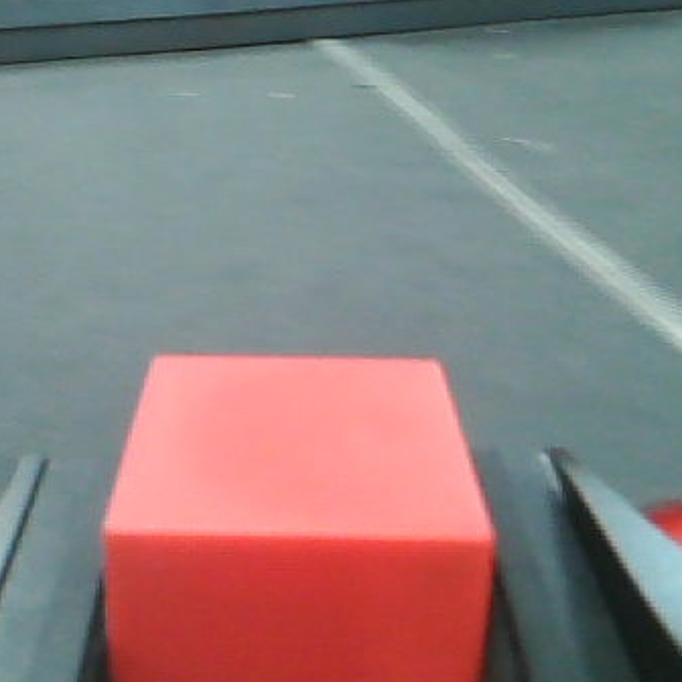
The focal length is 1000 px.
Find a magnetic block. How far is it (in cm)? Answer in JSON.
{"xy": [295, 544], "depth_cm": 8.8}
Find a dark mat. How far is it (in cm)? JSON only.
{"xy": [39, 238], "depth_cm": 75.6}
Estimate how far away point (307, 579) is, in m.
0.089
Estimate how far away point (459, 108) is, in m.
1.041
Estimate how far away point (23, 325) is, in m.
0.633
